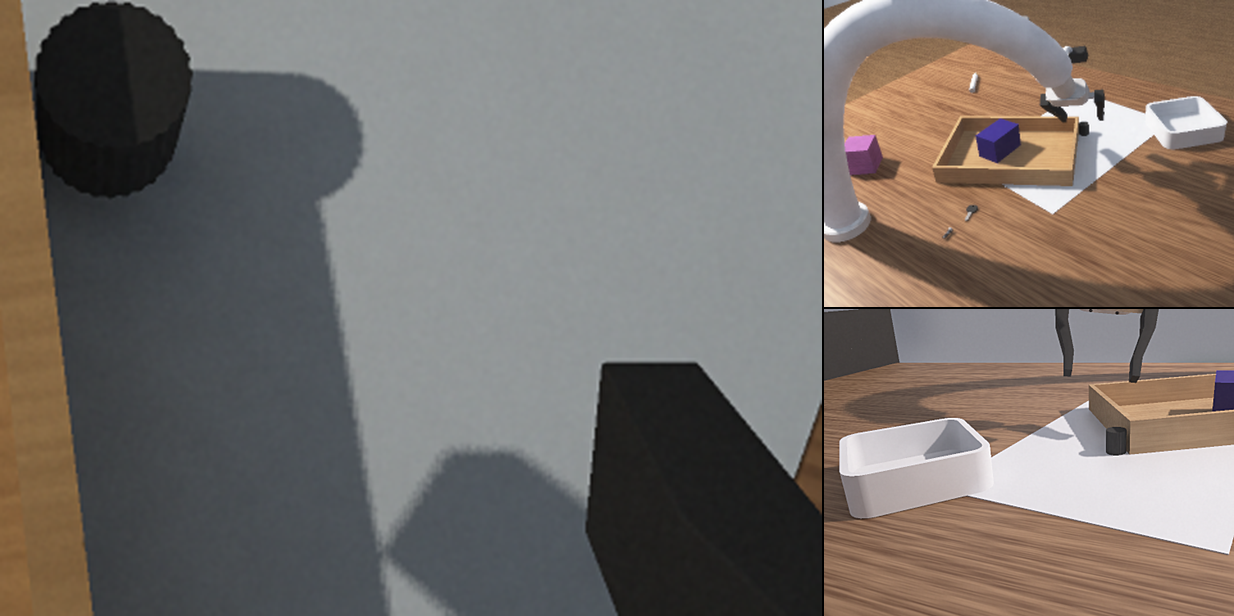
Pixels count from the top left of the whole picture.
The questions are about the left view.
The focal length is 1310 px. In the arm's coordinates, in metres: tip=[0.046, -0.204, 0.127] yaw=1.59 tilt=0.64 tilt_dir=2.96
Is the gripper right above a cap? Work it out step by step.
Cap: at (110, 97)
Where the gripper would land, going straight down: (172, 491)
Offset right in the picture ≈ -0.012 m
Offset up in the picture ≈ 0.053 m
Picture right, in the arm's axes = (cos(yaw), sin(yaw)) = (cos(1.59), sin(1.59)) = (-0.019, 1.000)
Picture up, in the arm's axes = (-sin(yaw), cos(yaw)) = (-1.000, -0.019)
Move = offset right × picture right + offset up × picture up = -0.012 × (-0.019, 1.000) + 0.053 × (-1.000, -0.019) = (-0.053, -0.013) m
New position = tip + move = (0.046, -0.204) + (-0.053, -0.013) = (-0.007, -0.217) m
Length of the move = √((-0.053)² + (-0.013)²) = 0.055 m
Lined up (within 0.02 m)? 0.055 ≥ 0.02, so no
